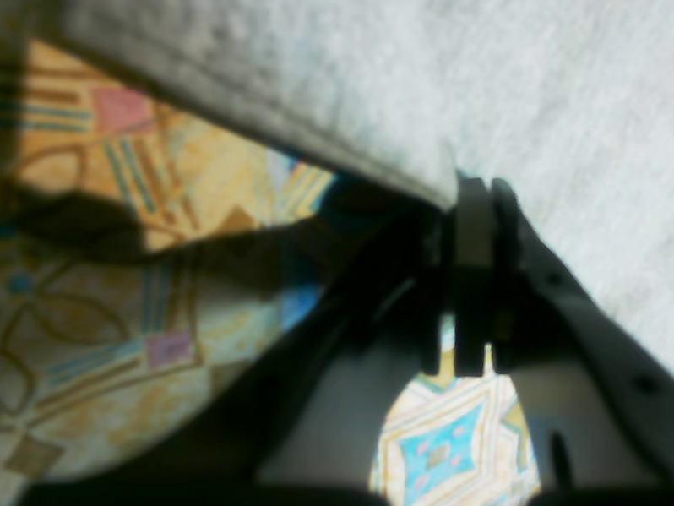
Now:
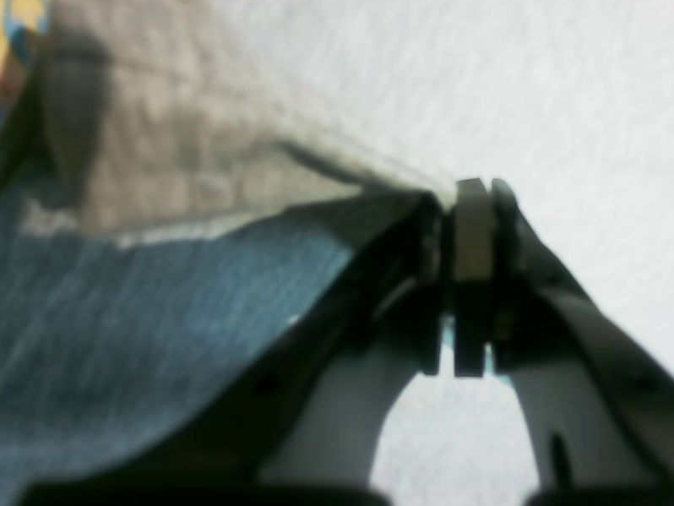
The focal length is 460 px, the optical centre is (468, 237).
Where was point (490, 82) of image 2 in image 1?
out of view
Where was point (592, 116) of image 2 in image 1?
out of view
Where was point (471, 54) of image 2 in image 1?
out of view
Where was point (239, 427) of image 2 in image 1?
on the gripper
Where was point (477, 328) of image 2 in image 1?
on the gripper
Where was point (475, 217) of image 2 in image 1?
on the gripper
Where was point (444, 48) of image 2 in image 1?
out of view
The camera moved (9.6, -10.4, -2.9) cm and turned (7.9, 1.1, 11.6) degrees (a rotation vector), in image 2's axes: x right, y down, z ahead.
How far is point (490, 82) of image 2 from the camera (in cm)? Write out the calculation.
Match in image 1: out of view, so can't triangulate
Estimated depth ~ 19.0 cm
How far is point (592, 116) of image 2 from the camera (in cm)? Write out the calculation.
Match in image 1: out of view, so can't triangulate
Estimated depth ~ 23.4 cm
